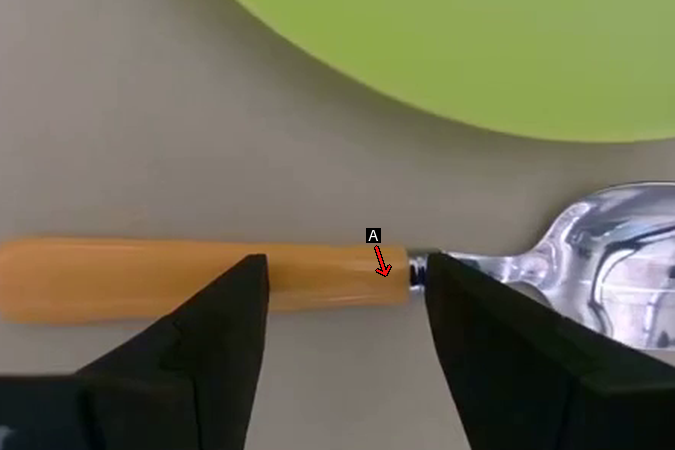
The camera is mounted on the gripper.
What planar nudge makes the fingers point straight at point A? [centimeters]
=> right: 1.0 / down: 0.3
